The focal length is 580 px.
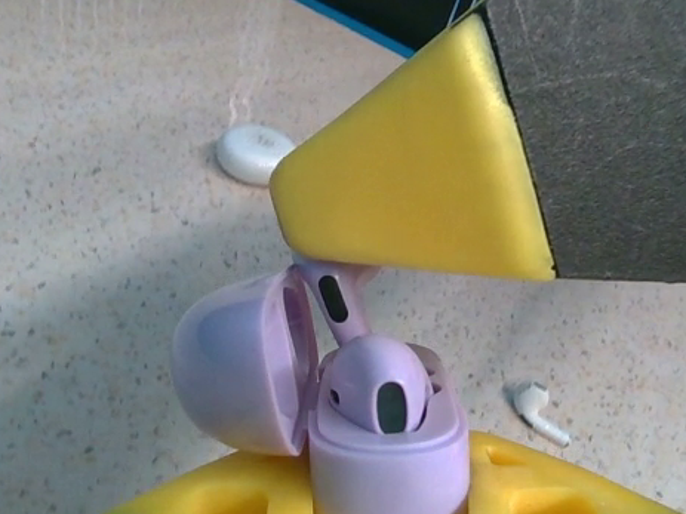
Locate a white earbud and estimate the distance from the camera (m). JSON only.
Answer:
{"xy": [538, 409], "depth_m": 0.258}

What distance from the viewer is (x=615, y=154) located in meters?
0.073

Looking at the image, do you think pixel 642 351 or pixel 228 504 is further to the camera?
pixel 642 351

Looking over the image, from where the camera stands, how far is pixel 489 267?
0.075m

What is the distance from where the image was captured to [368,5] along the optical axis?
688 mm

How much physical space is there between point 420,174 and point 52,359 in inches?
7.80

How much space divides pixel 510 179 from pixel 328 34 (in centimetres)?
58.1

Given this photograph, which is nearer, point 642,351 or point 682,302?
point 642,351

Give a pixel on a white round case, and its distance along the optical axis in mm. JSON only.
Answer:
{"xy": [254, 153], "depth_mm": 344}

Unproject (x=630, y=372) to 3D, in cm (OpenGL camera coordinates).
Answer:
(15.8, -6.4, -30.6)

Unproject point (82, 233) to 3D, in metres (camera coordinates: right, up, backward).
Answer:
(-0.124, 0.011, -0.282)

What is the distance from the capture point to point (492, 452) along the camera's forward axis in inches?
3.14

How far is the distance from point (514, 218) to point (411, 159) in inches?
0.61

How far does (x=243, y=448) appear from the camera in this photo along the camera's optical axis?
2.91 inches

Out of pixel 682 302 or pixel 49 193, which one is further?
pixel 682 302

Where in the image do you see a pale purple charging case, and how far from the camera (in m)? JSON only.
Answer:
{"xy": [387, 483], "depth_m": 0.065}

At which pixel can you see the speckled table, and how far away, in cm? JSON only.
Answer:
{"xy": [60, 267], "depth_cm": 26.2}

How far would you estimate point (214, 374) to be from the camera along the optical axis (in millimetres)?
69

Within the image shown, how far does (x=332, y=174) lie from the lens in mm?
82

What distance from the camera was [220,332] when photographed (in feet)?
0.228

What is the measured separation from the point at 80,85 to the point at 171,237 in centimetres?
16.4
